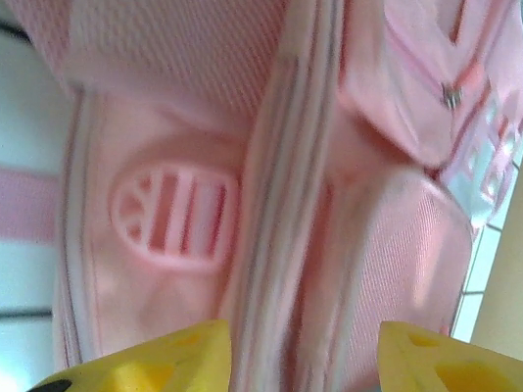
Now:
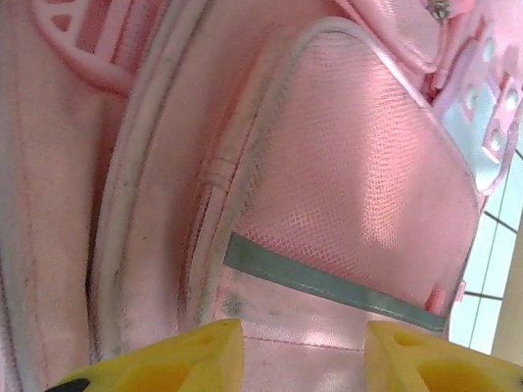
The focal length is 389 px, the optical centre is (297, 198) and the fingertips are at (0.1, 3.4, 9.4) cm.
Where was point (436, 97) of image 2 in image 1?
[442, 171]
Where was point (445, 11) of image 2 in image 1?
[457, 98]
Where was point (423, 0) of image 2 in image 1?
[438, 95]
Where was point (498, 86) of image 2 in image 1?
[497, 135]
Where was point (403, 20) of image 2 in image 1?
[422, 128]
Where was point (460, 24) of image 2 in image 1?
[468, 99]
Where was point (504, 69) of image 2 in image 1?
[504, 114]
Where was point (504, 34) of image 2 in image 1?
[507, 84]
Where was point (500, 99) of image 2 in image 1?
[499, 146]
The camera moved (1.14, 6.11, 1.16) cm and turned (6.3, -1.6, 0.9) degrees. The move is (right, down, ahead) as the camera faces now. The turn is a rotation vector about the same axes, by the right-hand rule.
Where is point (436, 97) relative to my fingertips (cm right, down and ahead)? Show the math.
In image 1: (442, 171)
Lens distortion: small
Corrected for the turn = (442, 171) rotated by (-6.3, 1.6, -0.9) degrees = (454, 211)
Parallax in y = 211 - 97 = 114 px
Pixels from centre = 211 - 198 = 13 px
Depth = (focal length · move down - pixels from centre · move ahead) / parallax = (389 · 6.11 - 13 · 1.16) / 114 = (2376.79 - 15.08) / 114 = 2361.71 / 114 = 20.7 cm
Right of the camera = (x - centre x) · depth / focal length = (436 - 297) · 20.7 / 389 = 7.4 cm
Down from the camera = (y - centre y) · depth / focal length = (97 - 198) · 20.7 / 389 = -5.4 cm
From the fingertips = (right, down, depth) - fingertips = (7.4, -5.4, 20.7) - (0.1, 3.4, 9.4) = (7.3, -8.8, 11.3) cm
Between the fingers? no
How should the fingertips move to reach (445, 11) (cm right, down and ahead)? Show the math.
In image 1: (457, 98)
Lens distortion: small
Corrected for the turn = (457, 98) rotated by (-6.3, 1.6, -0.9) degrees = (465, 139)
Parallax in y = 139 - 11 = 128 px
Pixels from centre = 139 - 198 = -59 px
Depth = (focal length · move down - pixels from centre · move ahead) / parallax = (389 · 6.11 - (-59) · 1.16) / 128 = (2376.79 - (-68.44)) / 128 = 2445.23 / 128 = 19.1 cm
Right of the camera ≈ 7.4 cm
Down from the camera ≈ -9.3 cm
From the fingertips = (right, down, depth) - fingertips = (7.4, -9.3, 19.1) - (0.1, 3.4, 9.4) = (7.3, -12.7, 9.7) cm
Between the fingers? no
